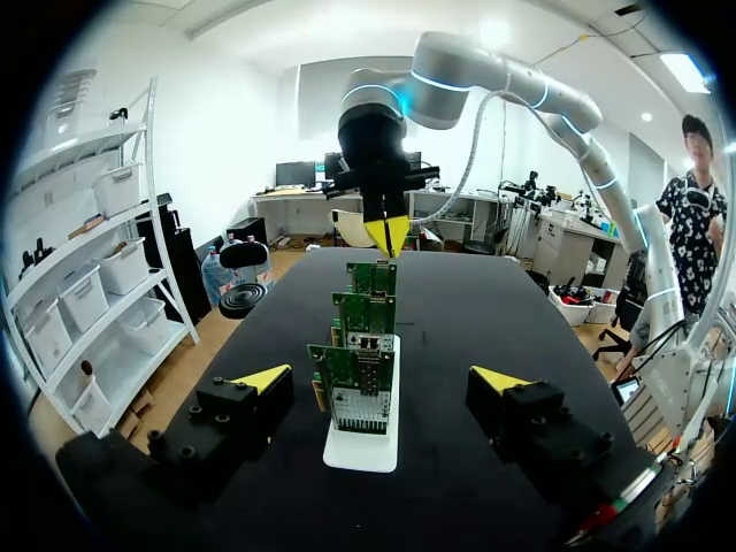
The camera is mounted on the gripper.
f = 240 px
Give me the depth of point (297, 230). 3.27m.
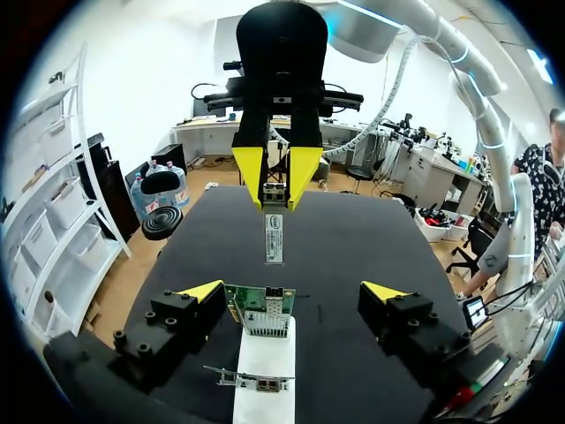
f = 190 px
Give me the depth of point (401, 122). 1.84m.
